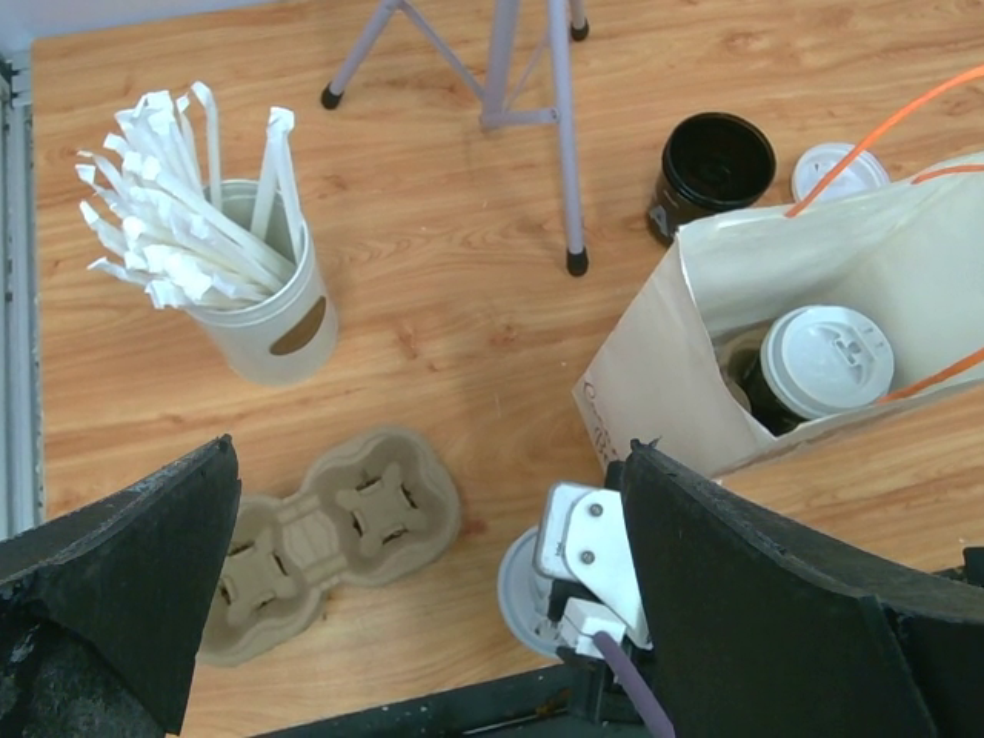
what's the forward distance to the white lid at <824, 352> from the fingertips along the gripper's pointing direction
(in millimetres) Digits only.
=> 231
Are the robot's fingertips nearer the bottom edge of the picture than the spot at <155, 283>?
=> yes
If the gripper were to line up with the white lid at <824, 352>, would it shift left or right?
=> right
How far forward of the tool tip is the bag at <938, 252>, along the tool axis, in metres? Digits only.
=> 0.244
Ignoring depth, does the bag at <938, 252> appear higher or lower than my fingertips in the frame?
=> higher
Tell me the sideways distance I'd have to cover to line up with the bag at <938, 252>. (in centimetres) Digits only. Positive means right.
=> 31.9
